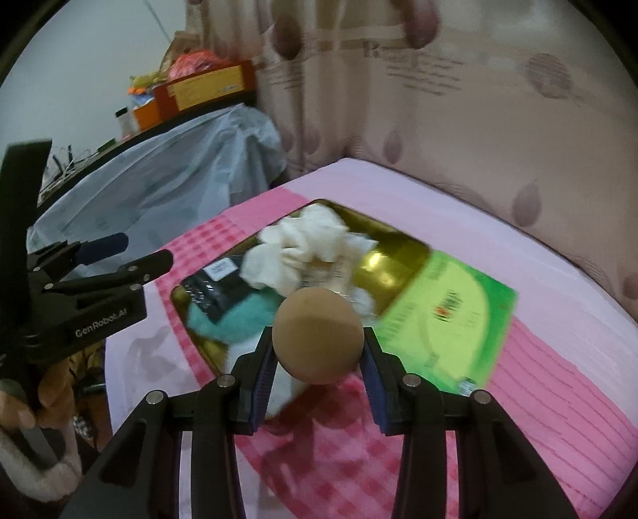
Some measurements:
Comparing pixel (488,252) with pixel (257,143), the object at greater depth is pixel (257,143).
Looking through the camera, pixel (518,240) is about 312 mm away.
The 3D distance between pixel (237,428) and pixel (514,310) comes to 313 mm.
Taking depth into account, pixel (420,381) and pixel (247,103) are 933 mm apart.
